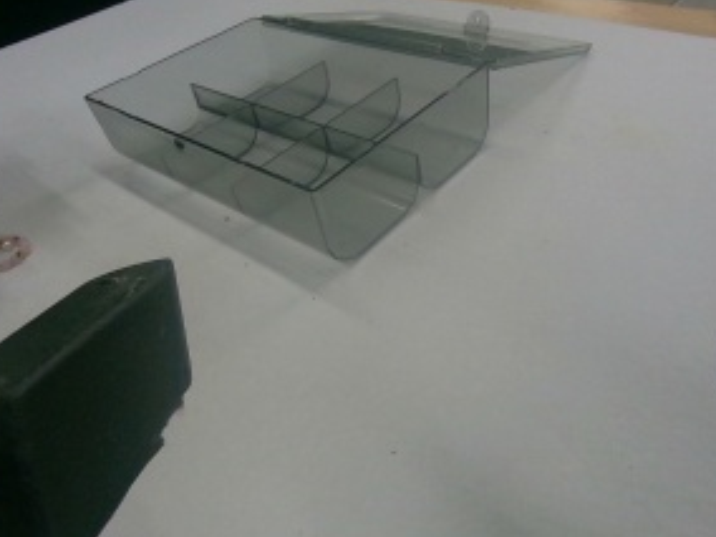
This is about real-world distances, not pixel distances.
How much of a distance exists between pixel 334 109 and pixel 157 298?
0.968 ft

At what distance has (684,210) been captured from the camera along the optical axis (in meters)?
0.227

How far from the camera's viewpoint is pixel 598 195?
244 millimetres

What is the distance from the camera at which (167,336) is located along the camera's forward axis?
78mm

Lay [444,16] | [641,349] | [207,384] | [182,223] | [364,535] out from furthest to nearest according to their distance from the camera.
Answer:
[444,16] → [182,223] → [207,384] → [641,349] → [364,535]

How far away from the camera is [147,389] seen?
0.074 meters

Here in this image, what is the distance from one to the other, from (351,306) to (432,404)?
5.8 centimetres

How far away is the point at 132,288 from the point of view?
0.072 metres

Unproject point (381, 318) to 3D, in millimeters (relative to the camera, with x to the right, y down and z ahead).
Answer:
(10, 20, 215)

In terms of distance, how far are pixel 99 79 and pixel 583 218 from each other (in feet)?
1.312

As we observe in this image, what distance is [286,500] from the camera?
168 millimetres

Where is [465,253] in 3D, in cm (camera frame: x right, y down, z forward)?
(4.7, -0.6, 23.3)

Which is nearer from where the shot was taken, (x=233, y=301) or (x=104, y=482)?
(x=104, y=482)

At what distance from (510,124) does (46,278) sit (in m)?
0.250

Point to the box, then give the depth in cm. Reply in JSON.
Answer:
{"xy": [298, 129], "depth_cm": 29.8}

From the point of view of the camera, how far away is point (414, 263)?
0.235 m

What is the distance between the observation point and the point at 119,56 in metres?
0.489

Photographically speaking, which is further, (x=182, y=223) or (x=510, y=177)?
(x=182, y=223)

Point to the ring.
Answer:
[3, 253]
